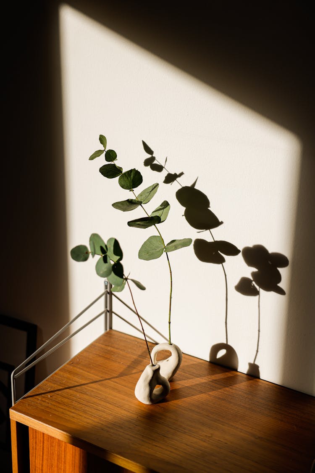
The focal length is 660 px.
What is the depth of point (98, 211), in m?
1.54
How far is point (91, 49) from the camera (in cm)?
143.4
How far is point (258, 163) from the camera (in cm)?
133.4
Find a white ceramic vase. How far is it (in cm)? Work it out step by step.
Pixel: (150, 385)
Endpoints: (148, 403), (156, 364)
Span in pixels = √((156 - 148)² + (403 - 364)²) = 40 px
Actual span ≈ 8.0 cm
Distance = focal length × actual span / span in pixels = 660 × 8.0 / 40 = 132.0 cm
